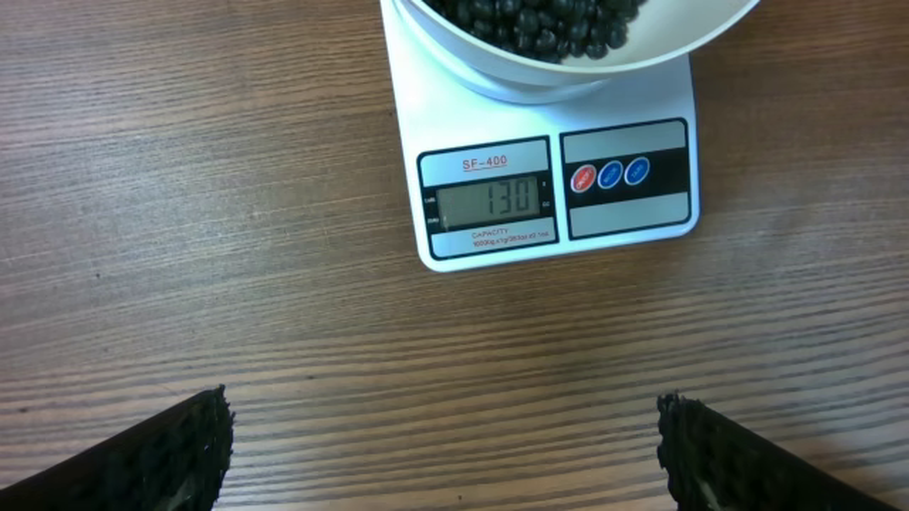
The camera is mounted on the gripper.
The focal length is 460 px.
At its longest, the display measures roughly 5.1 centimeters.
A gripper closing on the display needs an opening of about 2.1 centimeters.
